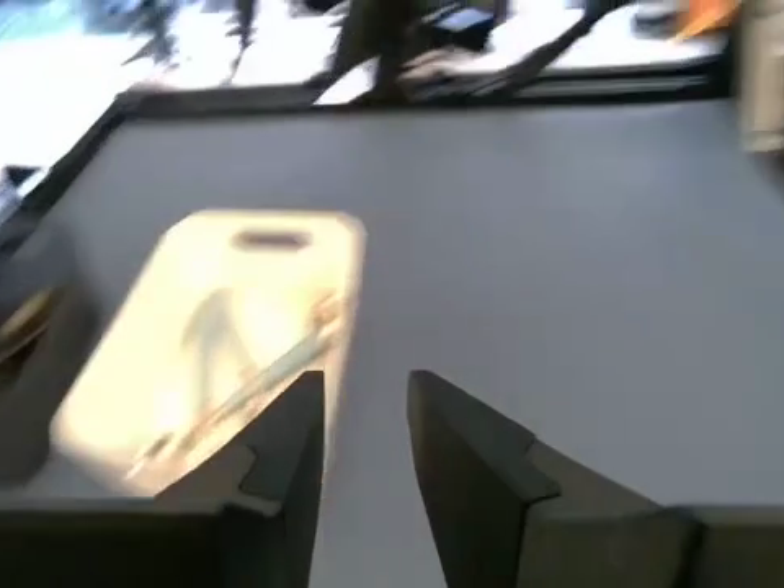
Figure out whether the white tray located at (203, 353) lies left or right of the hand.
left
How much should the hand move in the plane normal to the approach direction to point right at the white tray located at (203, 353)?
9.3 cm to the left and 11.4 cm down
